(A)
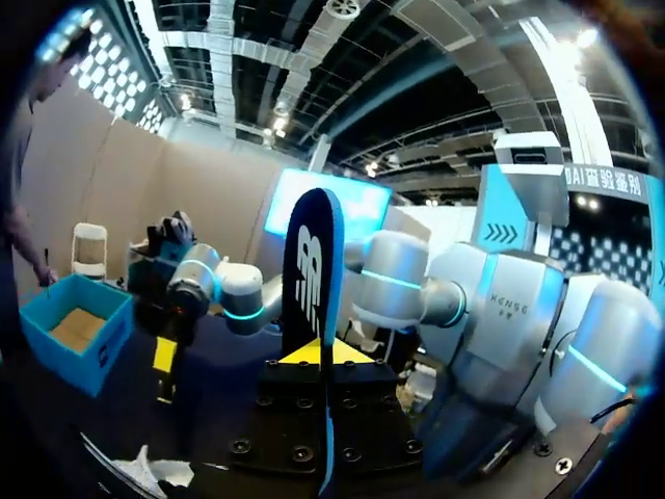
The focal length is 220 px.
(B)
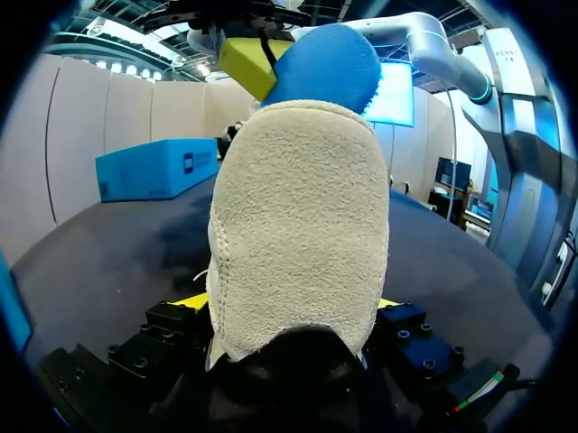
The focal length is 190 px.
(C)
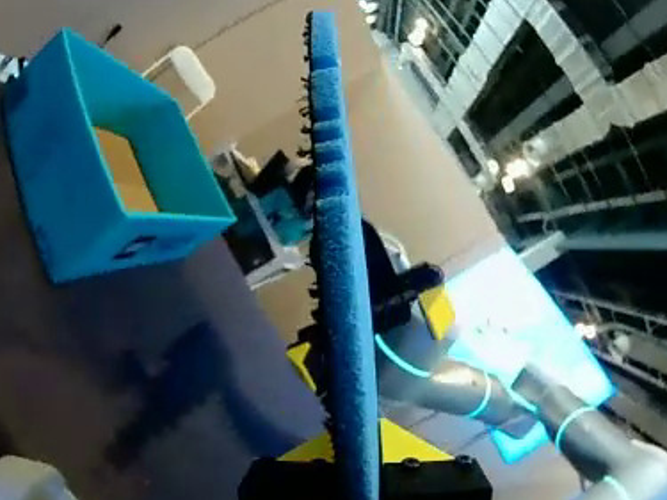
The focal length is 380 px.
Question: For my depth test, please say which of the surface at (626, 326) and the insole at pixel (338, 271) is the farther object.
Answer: surface at (626, 326)

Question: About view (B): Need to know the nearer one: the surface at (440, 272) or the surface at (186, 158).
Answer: surface at (440, 272)

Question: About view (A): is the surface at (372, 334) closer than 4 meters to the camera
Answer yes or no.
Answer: Yes

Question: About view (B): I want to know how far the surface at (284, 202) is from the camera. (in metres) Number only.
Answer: 0.06

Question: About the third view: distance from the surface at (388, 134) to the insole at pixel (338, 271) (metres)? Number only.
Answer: 2.56

